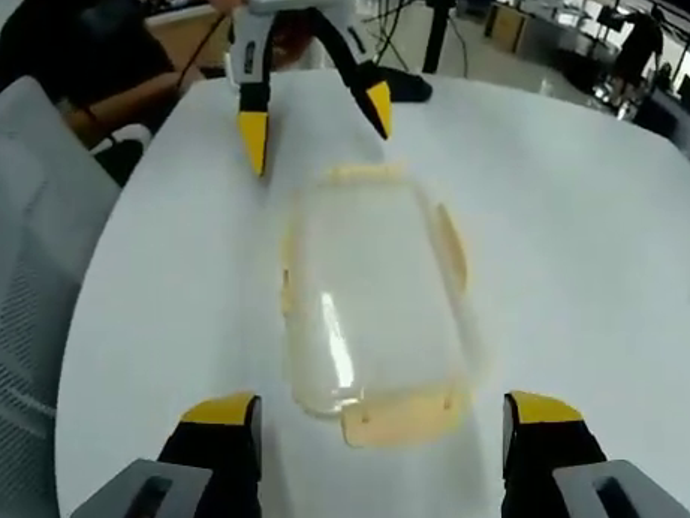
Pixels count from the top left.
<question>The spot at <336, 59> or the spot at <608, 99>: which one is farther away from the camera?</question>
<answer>The spot at <608, 99></answer>
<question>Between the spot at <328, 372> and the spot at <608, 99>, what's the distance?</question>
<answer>Approximately 488.2 cm</answer>
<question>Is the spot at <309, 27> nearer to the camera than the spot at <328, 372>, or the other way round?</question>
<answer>The spot at <328, 372></answer>
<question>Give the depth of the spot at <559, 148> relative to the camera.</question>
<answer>Approximately 33.7 cm</answer>
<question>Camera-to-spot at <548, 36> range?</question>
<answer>Approximately 302.0 cm</answer>
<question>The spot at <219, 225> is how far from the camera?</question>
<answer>Approximately 22.6 cm</answer>
